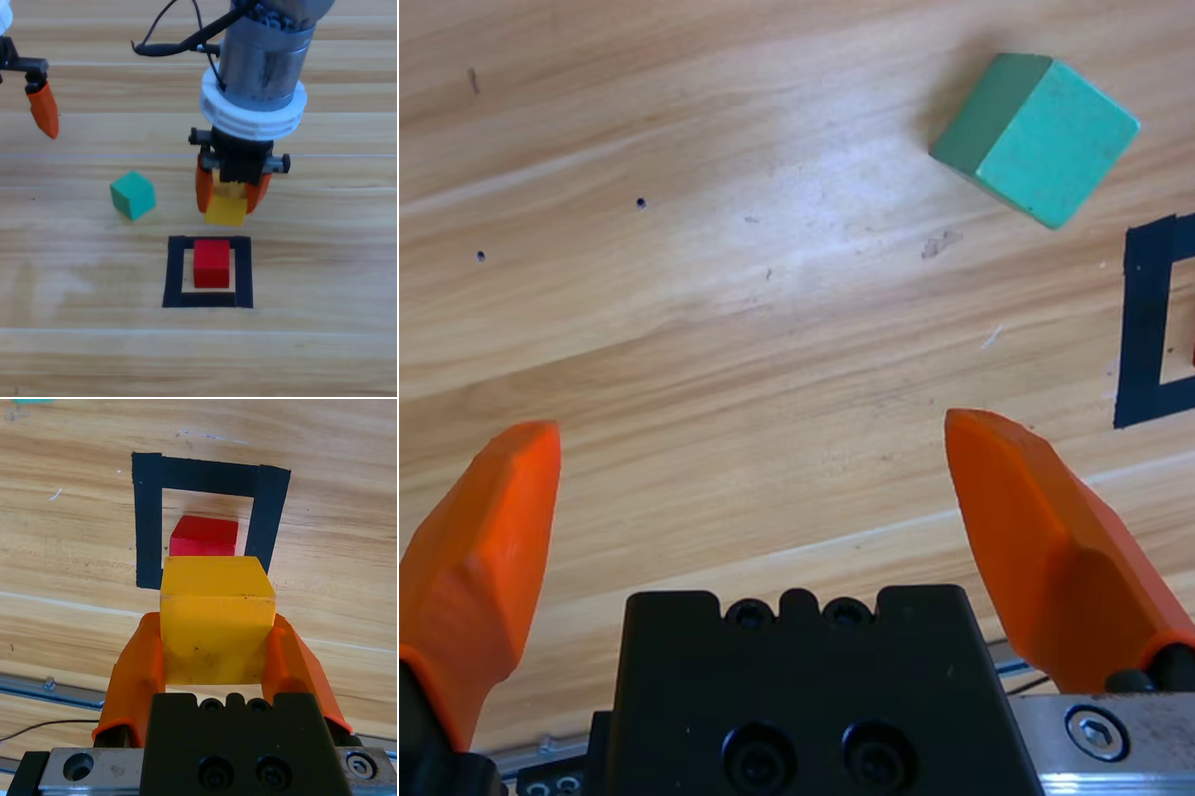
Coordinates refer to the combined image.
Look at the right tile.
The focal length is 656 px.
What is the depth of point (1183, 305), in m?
0.29
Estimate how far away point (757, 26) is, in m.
0.22
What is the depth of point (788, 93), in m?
0.23
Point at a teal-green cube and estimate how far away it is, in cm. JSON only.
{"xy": [1034, 136], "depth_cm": 20.7}
